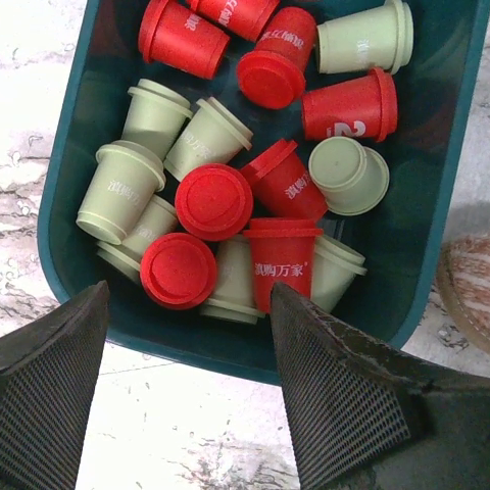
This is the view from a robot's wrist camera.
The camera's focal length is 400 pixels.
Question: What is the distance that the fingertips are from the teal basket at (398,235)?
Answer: Around 103 mm

